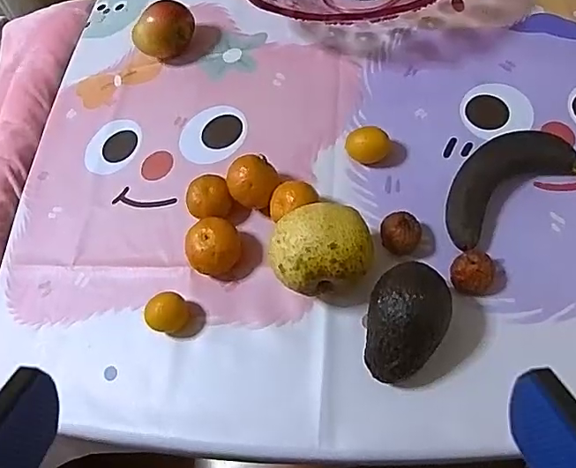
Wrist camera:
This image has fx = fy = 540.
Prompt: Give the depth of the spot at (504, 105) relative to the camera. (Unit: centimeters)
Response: Approximately 45.0 cm

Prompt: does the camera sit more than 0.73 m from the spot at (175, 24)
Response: No

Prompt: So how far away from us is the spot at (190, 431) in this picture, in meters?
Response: Approximately 0.385 m

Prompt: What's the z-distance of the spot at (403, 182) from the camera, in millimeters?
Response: Approximately 439 mm

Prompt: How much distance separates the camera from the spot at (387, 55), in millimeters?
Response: Approximately 508 mm

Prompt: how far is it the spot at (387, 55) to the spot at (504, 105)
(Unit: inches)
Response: Approximately 5.1 in

